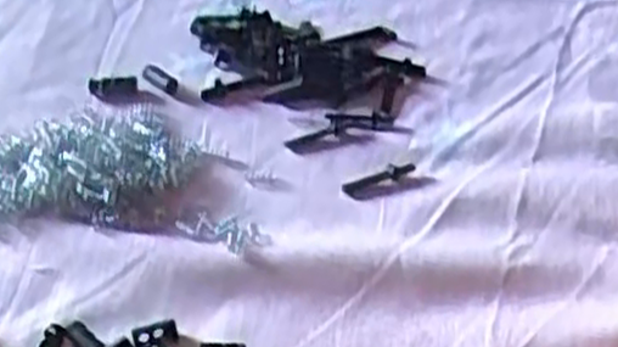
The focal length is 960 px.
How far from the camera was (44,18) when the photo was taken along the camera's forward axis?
0.552 m

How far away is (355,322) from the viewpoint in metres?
0.383

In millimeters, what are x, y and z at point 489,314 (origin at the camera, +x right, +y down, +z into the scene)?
(72, 56, 382)

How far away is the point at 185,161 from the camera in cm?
45.1

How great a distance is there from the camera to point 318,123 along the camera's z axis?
471 millimetres

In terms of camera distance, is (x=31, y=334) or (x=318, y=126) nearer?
(x=31, y=334)

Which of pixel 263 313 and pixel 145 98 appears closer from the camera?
pixel 263 313

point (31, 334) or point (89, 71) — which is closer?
point (31, 334)

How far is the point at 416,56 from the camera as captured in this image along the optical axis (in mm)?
503

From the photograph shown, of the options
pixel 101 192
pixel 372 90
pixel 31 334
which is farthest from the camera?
pixel 372 90

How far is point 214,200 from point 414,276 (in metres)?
0.102

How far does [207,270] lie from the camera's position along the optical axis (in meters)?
0.404

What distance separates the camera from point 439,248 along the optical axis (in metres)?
0.403

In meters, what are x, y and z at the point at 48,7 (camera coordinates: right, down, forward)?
(-0.152, -0.097, 0.560)

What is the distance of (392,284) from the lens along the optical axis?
392mm

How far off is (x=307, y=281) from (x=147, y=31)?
207 millimetres

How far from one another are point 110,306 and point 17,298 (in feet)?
0.138

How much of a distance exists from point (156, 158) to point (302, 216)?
0.076m

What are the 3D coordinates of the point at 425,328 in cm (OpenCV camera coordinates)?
(4.6, 6.2, 38.0)

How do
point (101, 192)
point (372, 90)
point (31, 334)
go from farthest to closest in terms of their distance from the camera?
point (372, 90)
point (101, 192)
point (31, 334)

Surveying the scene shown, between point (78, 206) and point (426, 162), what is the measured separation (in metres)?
0.161

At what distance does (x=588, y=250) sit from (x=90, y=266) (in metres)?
0.212

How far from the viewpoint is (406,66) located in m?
0.497
